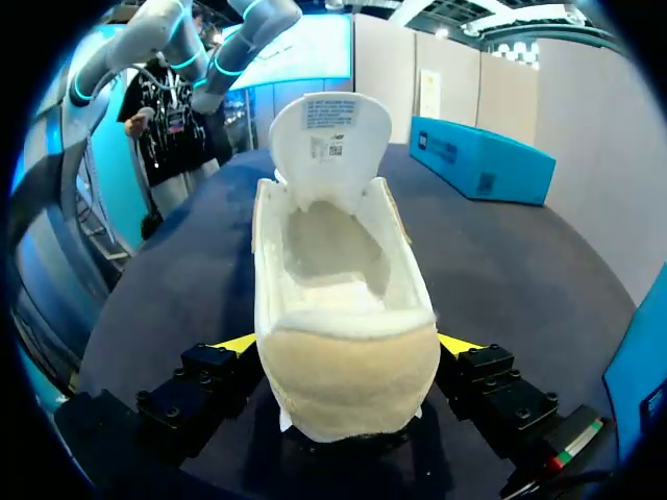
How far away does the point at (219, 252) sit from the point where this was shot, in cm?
~25.7 centimetres
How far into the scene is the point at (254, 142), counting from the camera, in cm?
~175.1 centimetres
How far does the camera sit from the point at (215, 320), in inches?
~7.0 inches
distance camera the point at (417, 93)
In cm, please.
~162.6 centimetres
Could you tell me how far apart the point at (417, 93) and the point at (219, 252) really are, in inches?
~88.9 inches
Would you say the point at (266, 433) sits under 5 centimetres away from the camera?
No
